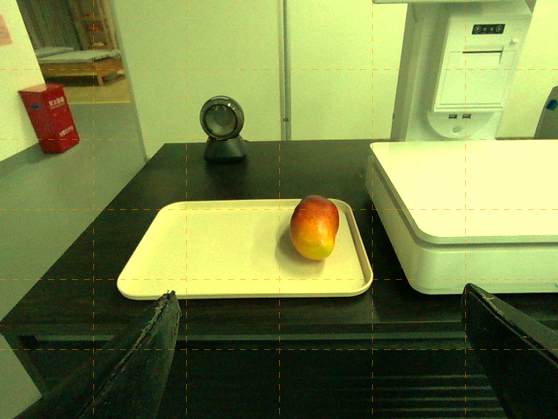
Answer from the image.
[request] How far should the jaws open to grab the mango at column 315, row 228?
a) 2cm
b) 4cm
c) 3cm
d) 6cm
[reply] d)
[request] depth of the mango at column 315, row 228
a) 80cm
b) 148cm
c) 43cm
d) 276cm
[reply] c)
